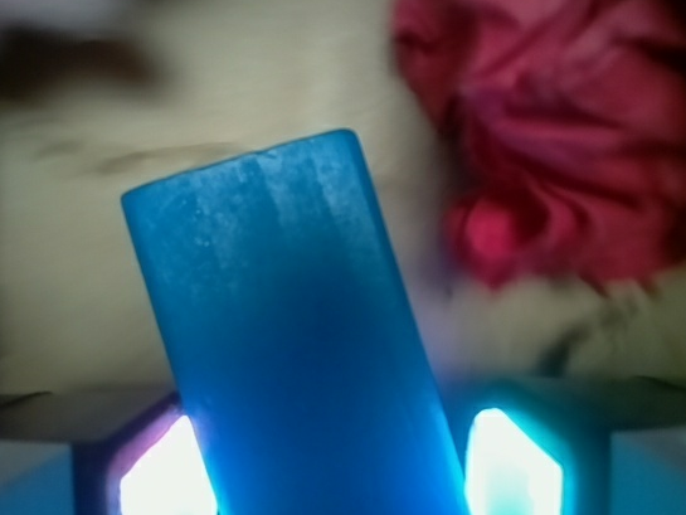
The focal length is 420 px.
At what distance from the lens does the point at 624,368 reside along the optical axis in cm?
8.5

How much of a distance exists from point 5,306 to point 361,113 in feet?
0.27

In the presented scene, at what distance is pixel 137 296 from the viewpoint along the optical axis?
3.11 inches

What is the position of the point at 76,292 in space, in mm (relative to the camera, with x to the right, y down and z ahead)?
(-53, 7, 78)

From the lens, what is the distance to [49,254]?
0.08 metres

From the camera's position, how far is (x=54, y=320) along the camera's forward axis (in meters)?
0.08

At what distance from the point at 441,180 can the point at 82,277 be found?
7.4cm

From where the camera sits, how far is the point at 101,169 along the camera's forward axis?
0.08 metres

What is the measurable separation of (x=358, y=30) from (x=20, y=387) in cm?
10.1

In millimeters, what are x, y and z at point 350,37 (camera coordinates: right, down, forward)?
(2, -45, 85)

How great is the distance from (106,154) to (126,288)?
28mm

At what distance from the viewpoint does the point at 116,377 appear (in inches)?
3.11

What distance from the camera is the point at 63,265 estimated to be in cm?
7.8

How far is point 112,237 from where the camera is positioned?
3.13 inches

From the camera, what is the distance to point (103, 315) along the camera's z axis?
3.07 inches

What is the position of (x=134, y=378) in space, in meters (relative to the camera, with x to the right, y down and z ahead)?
(-0.042, 0.024, 0.080)
